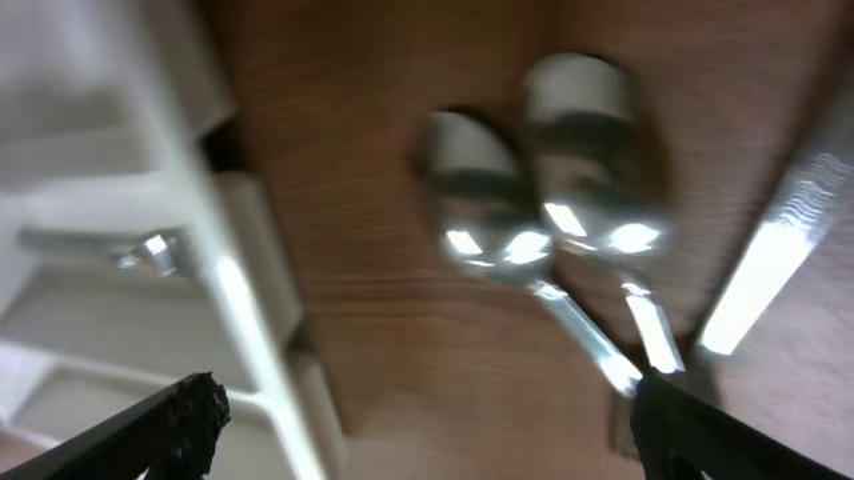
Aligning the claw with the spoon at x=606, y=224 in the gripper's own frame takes fifty-six millimetres to the right and twenty millimetres up.
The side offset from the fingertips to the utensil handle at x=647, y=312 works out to eighty-one millimetres to the right.
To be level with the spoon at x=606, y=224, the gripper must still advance fifty millimetres.
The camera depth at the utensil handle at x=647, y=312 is one hundred fifty-seven millimetres.
